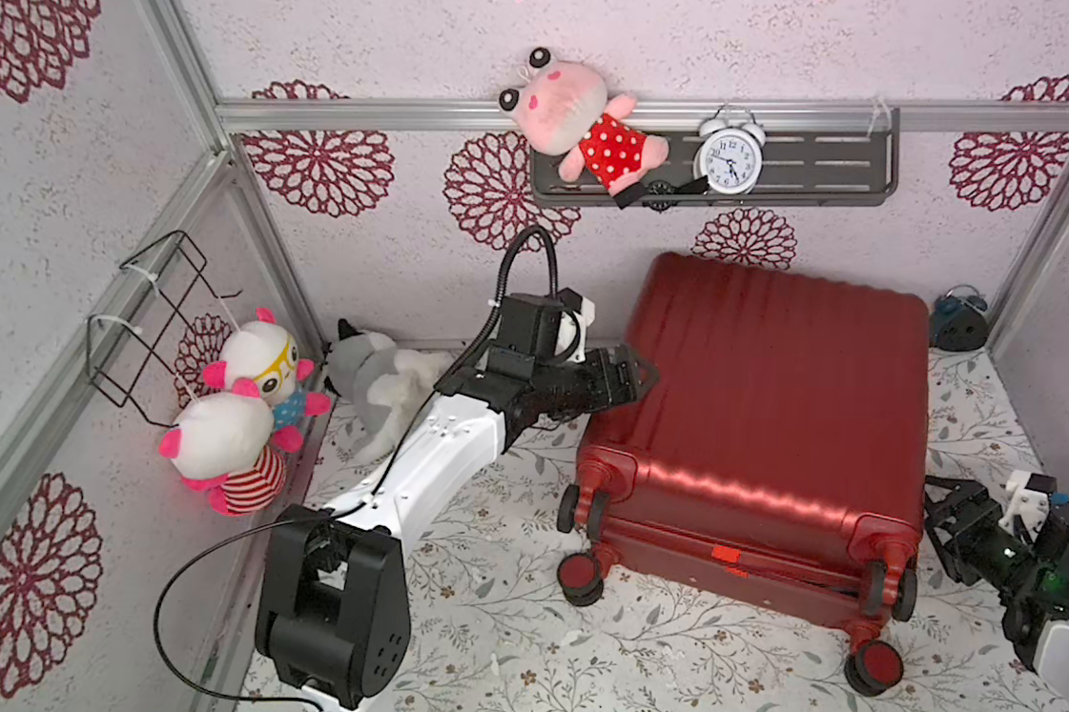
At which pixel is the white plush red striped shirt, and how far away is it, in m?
(217, 442), 0.867 m
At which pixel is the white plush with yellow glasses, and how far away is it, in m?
(258, 359), 0.952 m
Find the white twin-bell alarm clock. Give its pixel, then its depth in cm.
(731, 145), 92.1 cm
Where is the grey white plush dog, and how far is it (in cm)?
(366, 369), 107.6 cm
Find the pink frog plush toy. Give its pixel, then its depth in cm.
(573, 116), 84.9 cm
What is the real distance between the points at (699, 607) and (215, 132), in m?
0.90
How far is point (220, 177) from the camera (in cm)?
92.8
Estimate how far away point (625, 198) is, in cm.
88.1
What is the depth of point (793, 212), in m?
1.10
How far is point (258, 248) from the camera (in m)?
1.08
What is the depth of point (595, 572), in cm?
91.5
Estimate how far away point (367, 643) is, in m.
0.49
